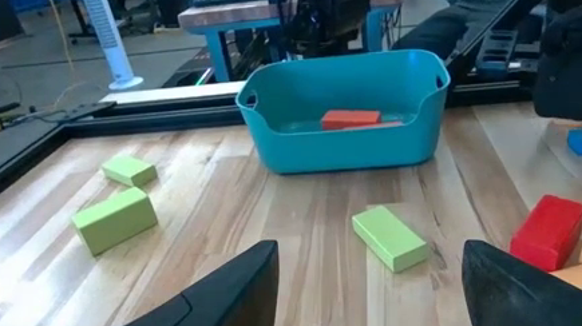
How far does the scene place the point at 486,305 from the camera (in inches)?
3.47

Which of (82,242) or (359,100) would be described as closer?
(82,242)

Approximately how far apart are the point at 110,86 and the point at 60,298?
11.989ft

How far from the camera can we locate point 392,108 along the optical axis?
1.679 ft

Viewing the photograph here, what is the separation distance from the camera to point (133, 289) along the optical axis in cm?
33.3

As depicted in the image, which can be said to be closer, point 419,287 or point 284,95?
point 419,287

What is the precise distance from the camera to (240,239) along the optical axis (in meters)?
0.36

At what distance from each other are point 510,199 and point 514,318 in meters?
0.31

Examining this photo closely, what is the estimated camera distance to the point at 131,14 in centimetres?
520.0

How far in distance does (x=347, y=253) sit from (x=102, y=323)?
0.18 metres

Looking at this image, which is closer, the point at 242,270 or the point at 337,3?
the point at 242,270

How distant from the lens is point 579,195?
0.34 m

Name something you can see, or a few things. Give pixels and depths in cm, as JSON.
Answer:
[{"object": "teal bin", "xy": [341, 150], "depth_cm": 41.1}, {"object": "painted blocks", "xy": [392, 237], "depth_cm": 31.0}]

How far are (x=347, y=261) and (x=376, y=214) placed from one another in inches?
1.82

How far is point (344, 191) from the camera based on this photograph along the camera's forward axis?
15.76 inches

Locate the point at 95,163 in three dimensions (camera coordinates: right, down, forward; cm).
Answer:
(-23.3, 0.2, 54.8)

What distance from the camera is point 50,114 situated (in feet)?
10.94

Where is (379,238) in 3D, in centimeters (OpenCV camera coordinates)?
(6.5, 5.6, 31.2)
